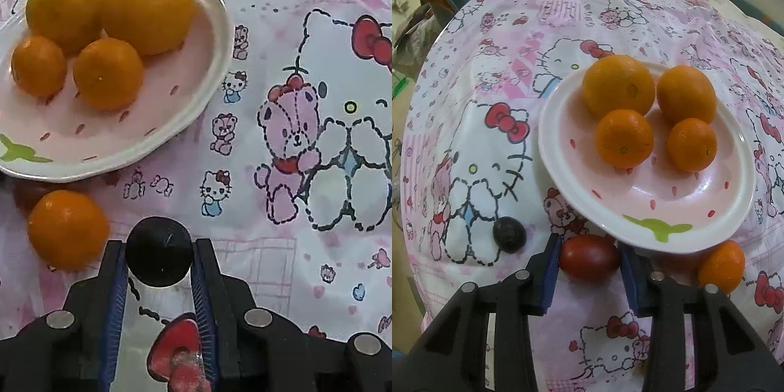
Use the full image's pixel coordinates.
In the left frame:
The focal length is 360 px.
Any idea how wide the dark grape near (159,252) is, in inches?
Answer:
0.9 inches
